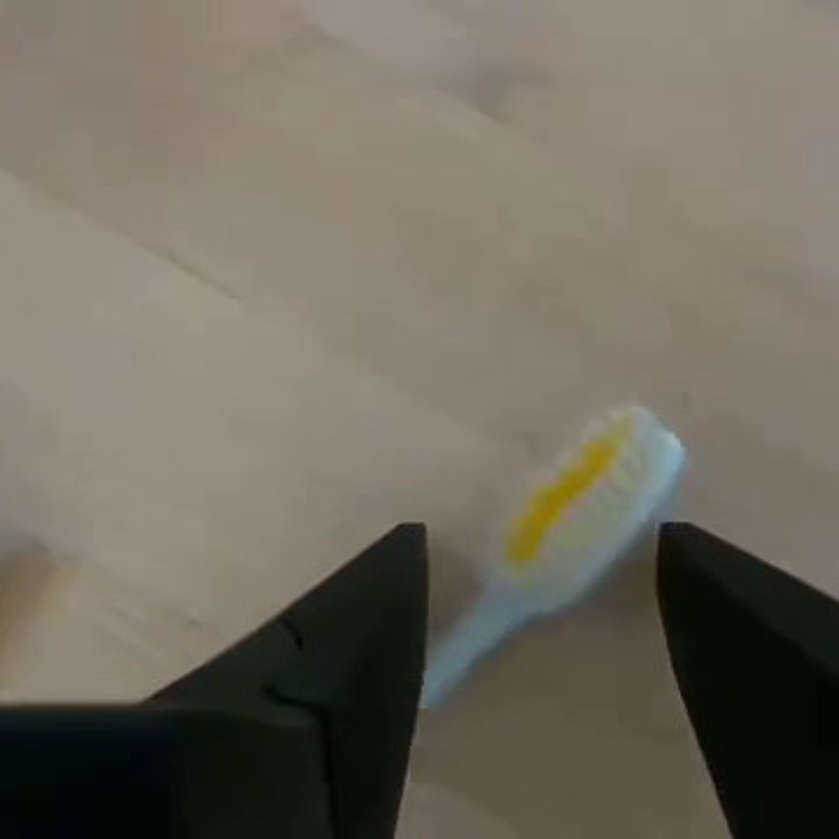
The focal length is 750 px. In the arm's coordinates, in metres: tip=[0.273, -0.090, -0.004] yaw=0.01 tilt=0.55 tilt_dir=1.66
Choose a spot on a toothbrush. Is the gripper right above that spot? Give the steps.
Toothbrush: at (593, 509)
Where the gripper would land: (541, 548)
Offset right in the picture: about 0.008 m
Offset up in the picture: about 0.006 m
Picture right, in the arm's axes = (cos(yaw), sin(yaw)) = (cos(0.01), sin(0.01)) = (1.000, 0.010)
Picture up, in the arm's axes = (-sin(yaw), cos(yaw)) = (-0.010, 1.000)
Move = offset right * picture right + offset up * picture up = 0.008 * (1.000, 0.010) + 0.006 * (-0.010, 1.000) = (0.008, 0.006) m
New position = tip + move = (0.273, -0.090) + (0.008, 0.006) = (0.281, -0.084) m
Distance to move = sqrt(0.008^2 + 0.006^2) = 0.010 m
Lined up (within 0.02 m)? 0.010 < 0.02, so yes
